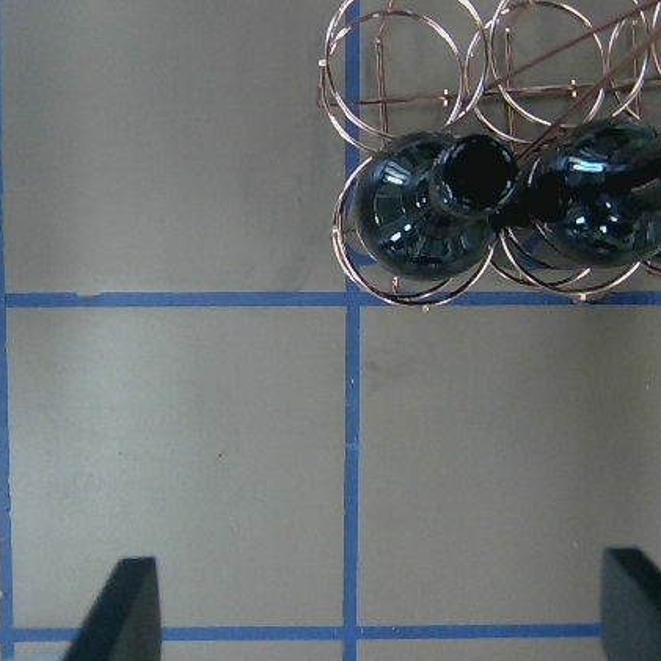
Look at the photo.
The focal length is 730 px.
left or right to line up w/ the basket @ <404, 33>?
right
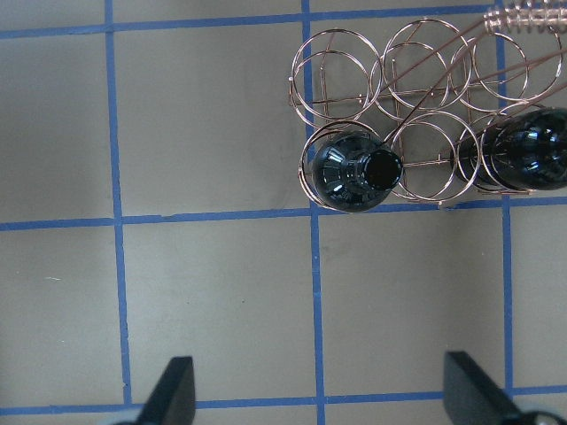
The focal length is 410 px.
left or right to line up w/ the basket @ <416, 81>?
right
